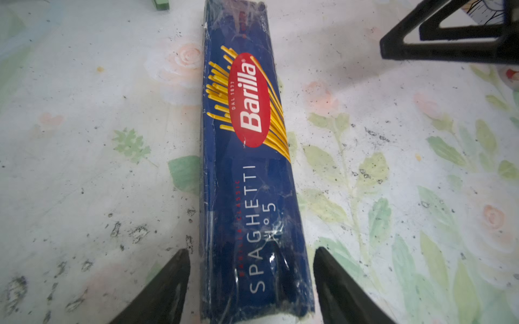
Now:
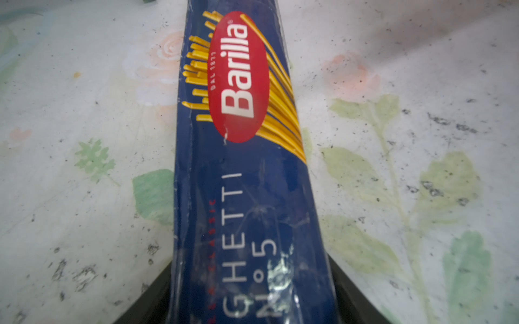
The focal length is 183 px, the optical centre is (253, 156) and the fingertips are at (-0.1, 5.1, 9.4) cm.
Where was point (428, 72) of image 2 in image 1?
[366, 100]
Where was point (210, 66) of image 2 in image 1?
[230, 92]
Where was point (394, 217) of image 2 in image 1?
[344, 190]
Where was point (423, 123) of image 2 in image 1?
[362, 134]
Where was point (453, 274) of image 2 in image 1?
[373, 221]
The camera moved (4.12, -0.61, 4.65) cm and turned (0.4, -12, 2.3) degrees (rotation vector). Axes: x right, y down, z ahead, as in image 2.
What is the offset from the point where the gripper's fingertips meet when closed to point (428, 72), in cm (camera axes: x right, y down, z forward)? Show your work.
Same point in image 1: (366, 100)
Lens distortion: small
With the camera's turn undone = (366, 100) rotated by (-0.4, 12, -2.3) degrees = (424, 86)
Disparity in y = 86 - 72 = 14 px
Pixels from centre = 86 - 156 = -70 px
Depth = (focal length * move down - pixels from centre * move ahead) / disparity = (183 * (-0.61) - (-70) * 4.65) / 14 = (-111.63 - (-325.5)) / 14 = 213.87 / 14 = 15.3 cm
Right of the camera: about 14.8 cm
Down from the camera: about -6.6 cm
Offset = (right, down, depth) - fingertips = (14.8, -6.6, 15.3) - (-0.1, 5.1, 9.4) = (14.9, -11.7, 5.9) cm
Between the fingers? no
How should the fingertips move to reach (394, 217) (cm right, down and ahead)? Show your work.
Same point in image 1: (344, 190)
Lens distortion: small
With the camera's turn undone = (344, 190) rotated by (-0.4, 12, -2.3) degrees = (400, 191)
Disparity in y = 191 - 217 = -26 px
Pixels from centre = 191 - 156 = 35 px
Depth = (focal length * move down - pixels from centre * move ahead) / disparity = (183 * (-0.61) - 35 * 4.65) / (-26) = (-111.63 - 162.75) / (-26) = -274.38 / (-26) = 10.6 cm
Right of the camera: about 8.2 cm
Down from the camera: about 3.3 cm
Offset = (right, down, depth) - fingertips = (8.2, 3.3, 10.6) - (-0.1, 5.1, 9.4) = (8.3, -1.8, 1.2) cm
Between the fingers? no
